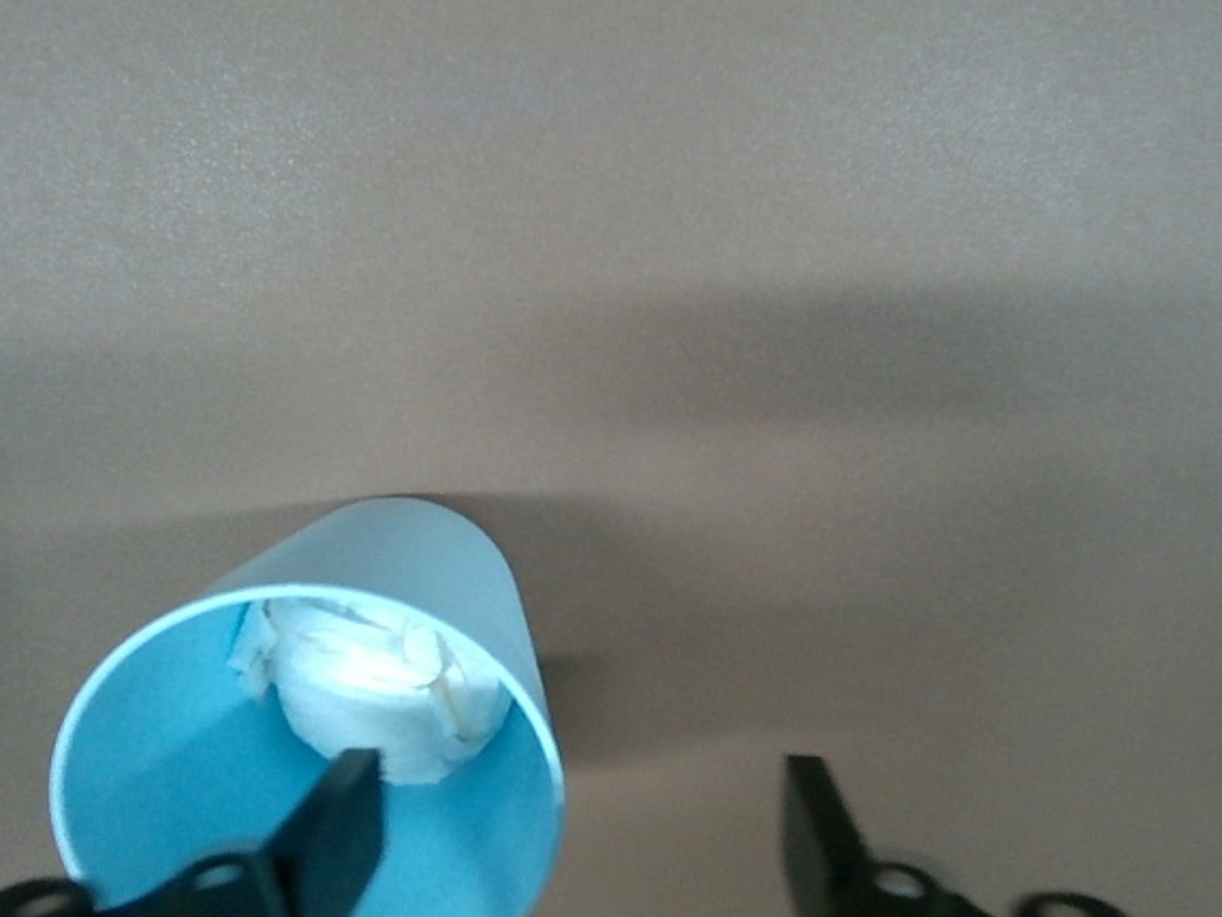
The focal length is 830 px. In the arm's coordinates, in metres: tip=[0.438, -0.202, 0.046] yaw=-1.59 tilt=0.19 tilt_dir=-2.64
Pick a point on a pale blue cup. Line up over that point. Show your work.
Pale blue cup: at (180, 768)
Where the gripper would land: (575, 687)
Error right in the picture ~ -0.072 m
Error up in the picture ~ 0.019 m, after correcting for the viewing angle (in raw pixels, the point is below the landing spot)
Picture right, in the arm's axes = (cos(yaw), sin(yaw)) = (cos(-1.59), sin(-1.59)) = (-0.019, -1.000)
Picture up, in the arm's axes = (-sin(yaw), cos(yaw)) = (1.000, -0.019)
Move = error right * picture right + error up * picture up = -0.072 * (-0.019, -1.000) + 0.019 * (1.000, -0.019) = (0.020, 0.072) m
Goal = tip + move = (0.438, -0.202) + (0.020, 0.072) = (0.458, -0.130) m
Length of the move = sqrt(0.020**2 + 0.072**2) = 0.075 m
Already lined up (within 0.02 m)? 0.075 >= 0.02, so no
